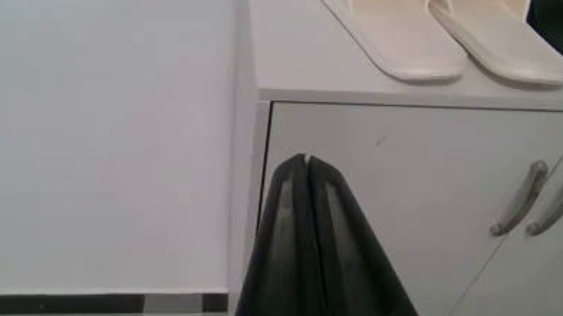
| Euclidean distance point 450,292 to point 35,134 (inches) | 18.4 |
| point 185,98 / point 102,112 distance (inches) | 3.7 |
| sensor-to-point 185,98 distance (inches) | 20.1 |
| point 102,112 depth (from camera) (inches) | 20.2 |
